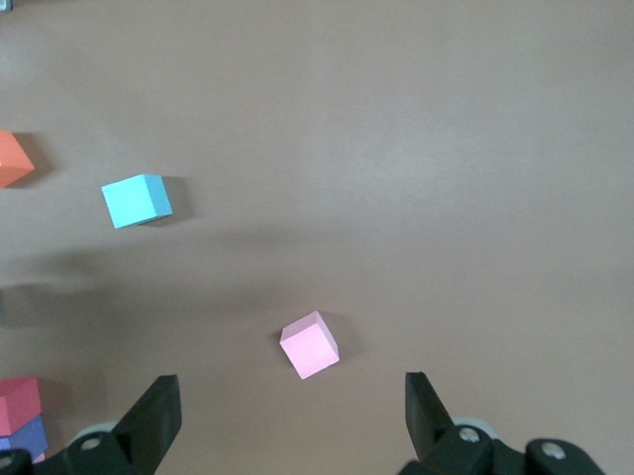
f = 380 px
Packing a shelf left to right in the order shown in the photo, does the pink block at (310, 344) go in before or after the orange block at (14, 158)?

after

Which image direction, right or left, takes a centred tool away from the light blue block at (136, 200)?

right

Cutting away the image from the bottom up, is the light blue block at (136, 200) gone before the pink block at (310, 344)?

no

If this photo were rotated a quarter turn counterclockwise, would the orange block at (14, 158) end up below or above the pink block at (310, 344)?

below

